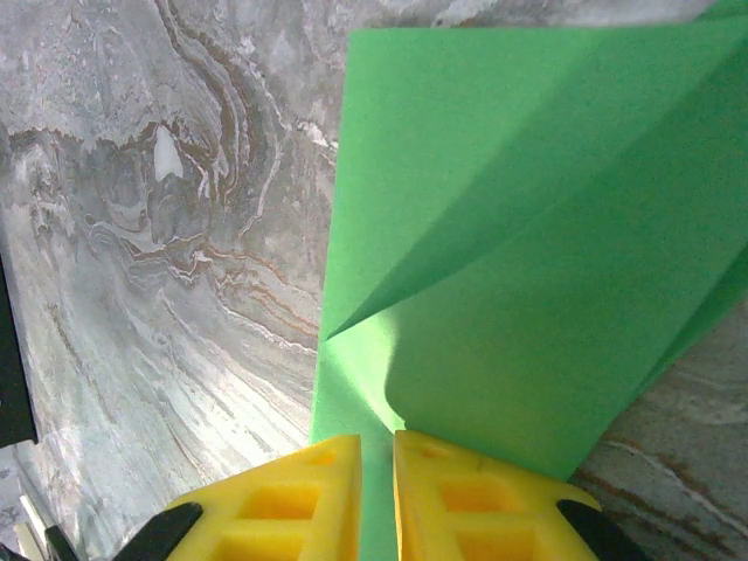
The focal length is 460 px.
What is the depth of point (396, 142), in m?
0.083
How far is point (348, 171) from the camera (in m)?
0.092
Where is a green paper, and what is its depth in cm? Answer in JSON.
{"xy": [539, 230], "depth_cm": 6.7}
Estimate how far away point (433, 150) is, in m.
0.078
